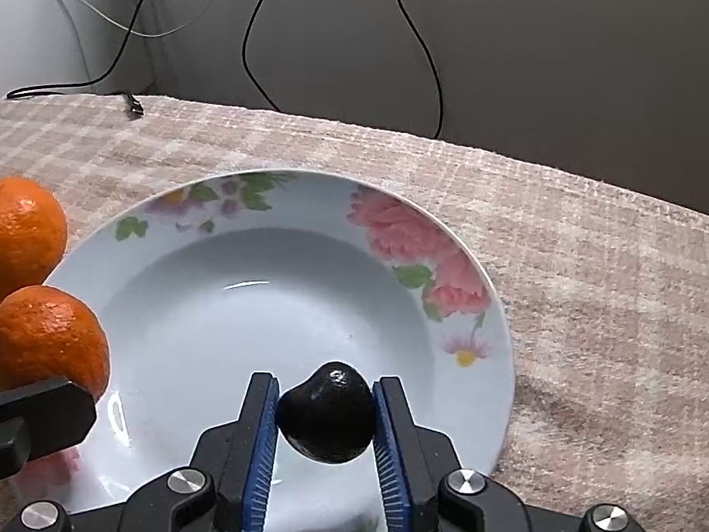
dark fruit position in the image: [325, 414]
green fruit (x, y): No green fruit visible
